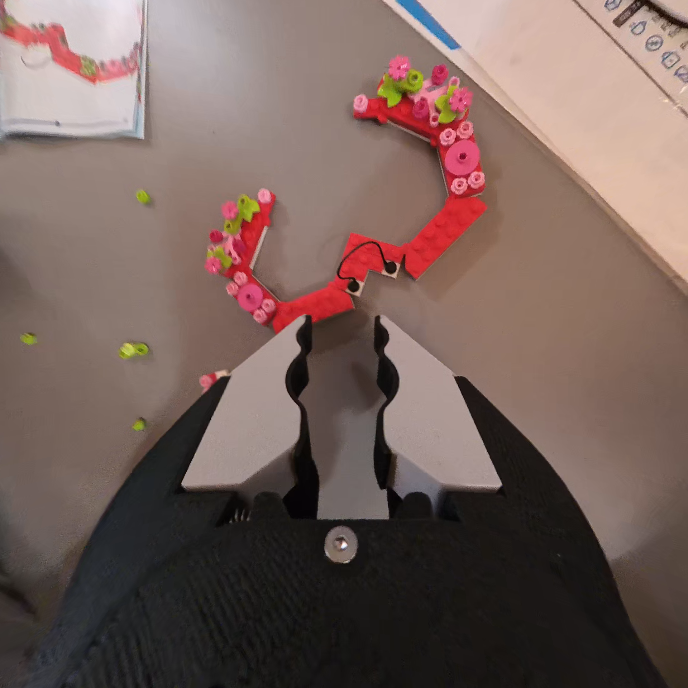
[INFO] measured depth of the point at x=138, y=227: 19.7 centimetres.
[INFO] nearest pick (the point at x=155, y=447, the point at x=529, y=431): The point at x=155, y=447.
[INFO] the point at x=655, y=115 depth: 13.4 centimetres.
[INFO] camera-to-point at x=665, y=431 distance: 14.6 centimetres.
[INFO] the point at x=448, y=167 distance from viewpoint: 14.2 centimetres.
[INFO] the point at x=464, y=191 z-depth: 14.2 centimetres.
